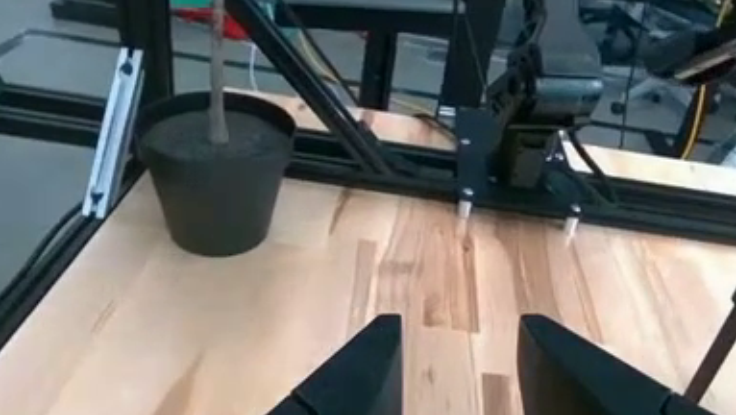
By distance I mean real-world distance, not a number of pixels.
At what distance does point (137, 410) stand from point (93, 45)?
10.513 feet

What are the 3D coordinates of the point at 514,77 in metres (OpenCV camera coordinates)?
(0.135, -0.119, 0.571)

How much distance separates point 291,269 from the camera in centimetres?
51.2

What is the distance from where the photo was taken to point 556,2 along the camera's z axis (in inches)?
21.52

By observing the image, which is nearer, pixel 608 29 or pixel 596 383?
pixel 596 383

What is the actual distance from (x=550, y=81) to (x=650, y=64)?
0.179 meters

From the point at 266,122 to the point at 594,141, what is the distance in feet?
8.402

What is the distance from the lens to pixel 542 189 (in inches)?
24.37

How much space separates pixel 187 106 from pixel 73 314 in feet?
0.611

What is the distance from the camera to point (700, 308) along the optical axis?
20.52 inches

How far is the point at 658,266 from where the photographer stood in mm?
568

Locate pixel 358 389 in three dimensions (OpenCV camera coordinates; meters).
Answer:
(-0.001, 0.022, 0.075)

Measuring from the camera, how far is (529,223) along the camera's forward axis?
605 mm

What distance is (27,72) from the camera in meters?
2.861

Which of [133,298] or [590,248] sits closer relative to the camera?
[133,298]

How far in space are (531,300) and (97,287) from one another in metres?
0.339

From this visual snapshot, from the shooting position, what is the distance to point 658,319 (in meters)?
0.503

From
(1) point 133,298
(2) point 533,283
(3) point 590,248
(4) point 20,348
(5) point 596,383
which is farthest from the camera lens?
(3) point 590,248

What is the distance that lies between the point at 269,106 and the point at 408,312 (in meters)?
0.207

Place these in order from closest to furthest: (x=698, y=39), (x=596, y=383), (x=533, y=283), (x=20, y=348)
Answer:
(x=596, y=383) → (x=698, y=39) → (x=20, y=348) → (x=533, y=283)

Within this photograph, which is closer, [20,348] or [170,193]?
[20,348]

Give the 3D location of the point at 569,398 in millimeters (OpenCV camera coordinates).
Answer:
(26, 24, 77)

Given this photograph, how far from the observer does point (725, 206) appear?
25.53 inches
